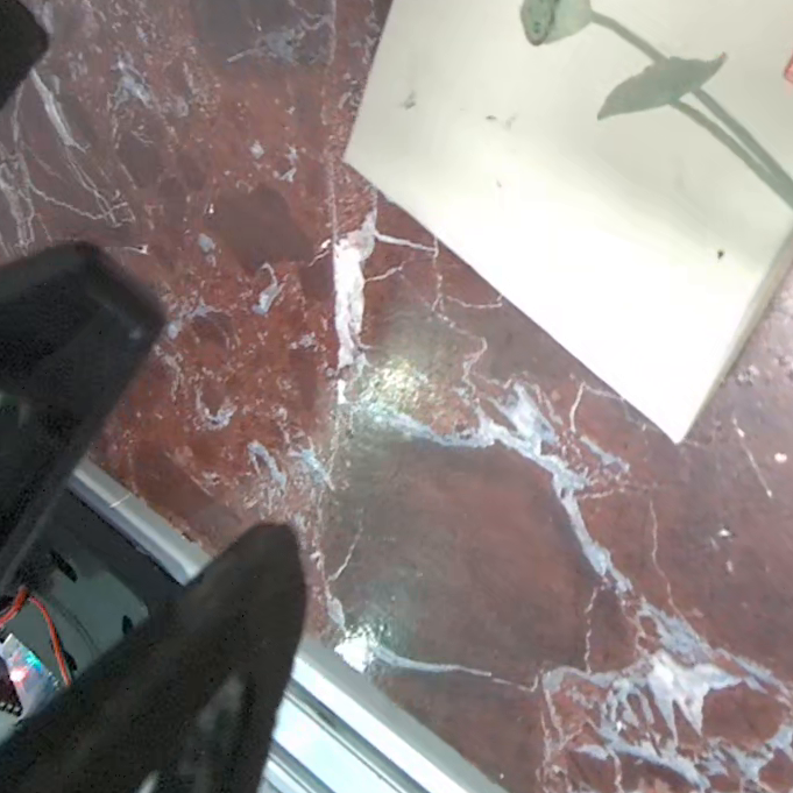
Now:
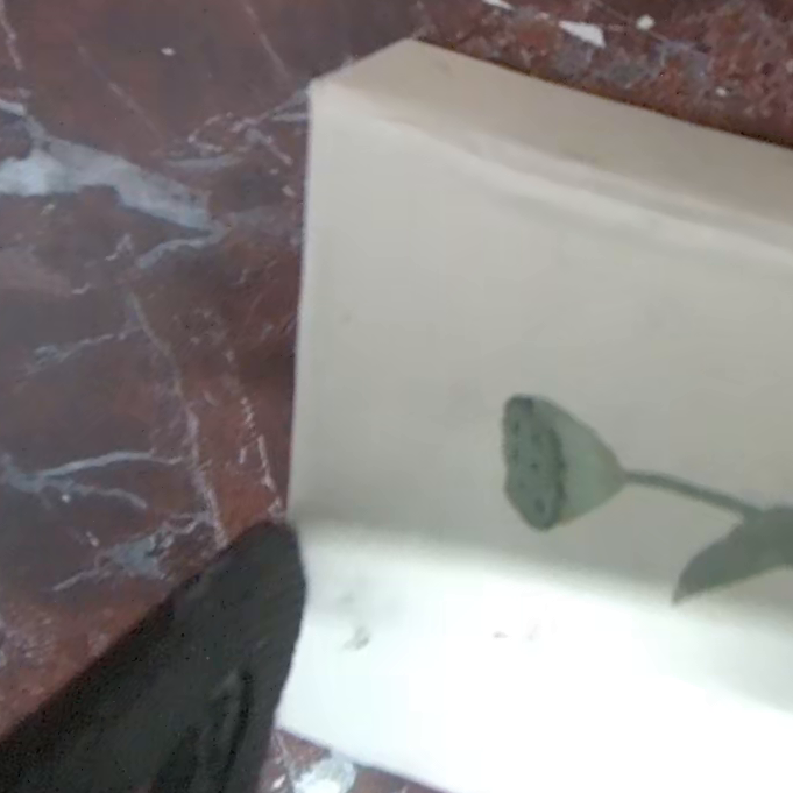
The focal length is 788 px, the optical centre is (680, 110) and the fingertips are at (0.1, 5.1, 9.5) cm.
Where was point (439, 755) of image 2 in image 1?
[433, 202]
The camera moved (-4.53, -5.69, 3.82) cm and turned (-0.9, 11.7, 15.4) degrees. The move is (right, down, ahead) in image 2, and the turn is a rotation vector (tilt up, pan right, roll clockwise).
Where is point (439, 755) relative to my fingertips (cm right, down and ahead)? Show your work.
Same point in image 1: (433, 202)
Lens distortion: small
Corrected for the turn = (433, 202) rotated by (0.9, -11.7, -15.4) degrees = (280, 287)
Parallax in y = 287 - 755 = -468 px
Pixels from centre = 287 - 110 = 177 px
Depth = (focal length · move down - pixels from centre · move ahead) / parallax = (788 · (-5.69) - 177 · 3.82) / (-468) = (-4483.72 - 676.14) / (-468) = -5159.86 / (-468) = 11.0 cm
Right of the camera ≈ -3.4 cm
Down from the camera ≈ 8.4 cm
From the fingertips = (right, down, depth) - fingertips = (-3.4, 8.4, 11.0) - (0.1, 5.1, 9.5) = (-3.5, 3.3, 1.5) cm
Between the fingers? no
